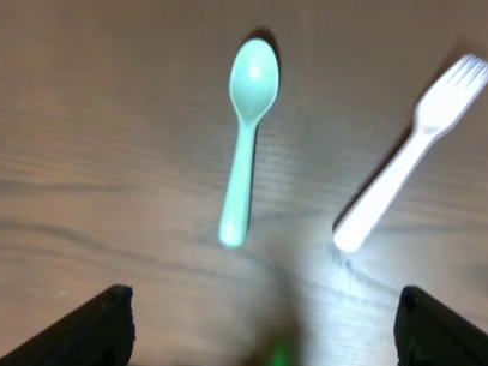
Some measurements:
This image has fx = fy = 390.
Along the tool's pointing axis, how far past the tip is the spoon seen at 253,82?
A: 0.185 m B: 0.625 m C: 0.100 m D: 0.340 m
A
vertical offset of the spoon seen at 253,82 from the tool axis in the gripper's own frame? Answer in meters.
up by 0.010 m
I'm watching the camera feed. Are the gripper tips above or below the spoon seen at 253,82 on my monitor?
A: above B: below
B
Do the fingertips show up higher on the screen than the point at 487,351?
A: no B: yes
B
